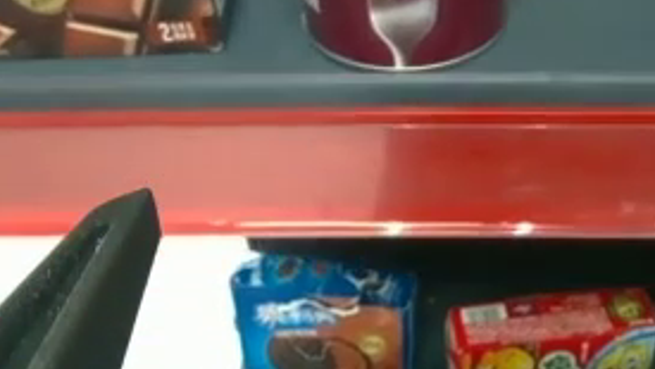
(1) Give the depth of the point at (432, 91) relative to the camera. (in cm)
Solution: 23.5 centimetres.
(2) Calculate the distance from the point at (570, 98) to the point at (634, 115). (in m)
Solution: 0.019 metres.
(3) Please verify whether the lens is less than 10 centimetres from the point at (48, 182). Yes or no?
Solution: No.
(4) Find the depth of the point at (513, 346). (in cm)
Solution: 54.2 centimetres.
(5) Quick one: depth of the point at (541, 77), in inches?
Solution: 9.1 inches.
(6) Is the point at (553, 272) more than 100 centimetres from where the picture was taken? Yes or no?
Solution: No.
